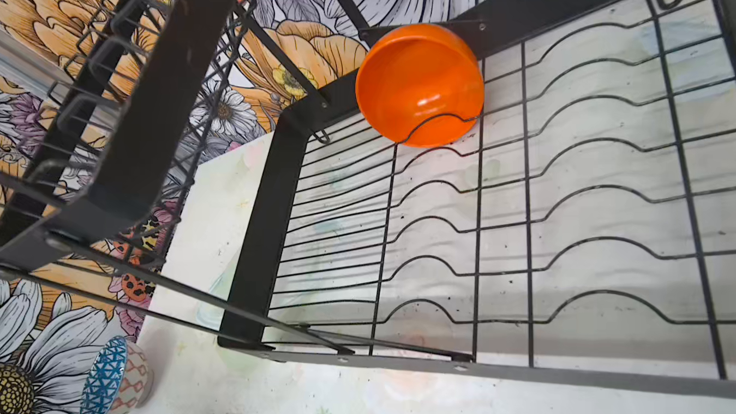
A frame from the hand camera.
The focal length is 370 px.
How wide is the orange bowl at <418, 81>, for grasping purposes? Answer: It measures about 11 cm.
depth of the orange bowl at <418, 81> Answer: Its depth is about 34 cm.
